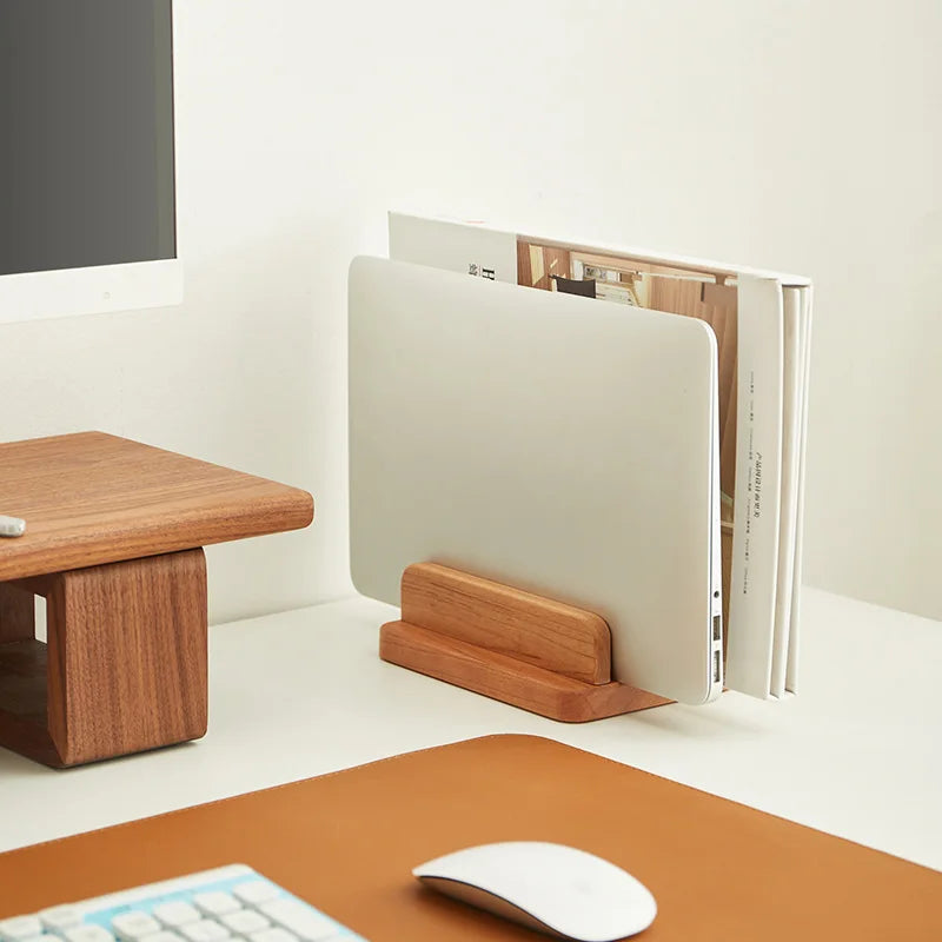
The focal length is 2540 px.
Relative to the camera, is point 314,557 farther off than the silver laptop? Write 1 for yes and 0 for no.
1
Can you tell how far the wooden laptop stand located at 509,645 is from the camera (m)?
1.59 m
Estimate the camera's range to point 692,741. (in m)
1.51 m
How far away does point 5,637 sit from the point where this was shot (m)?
1.58 m
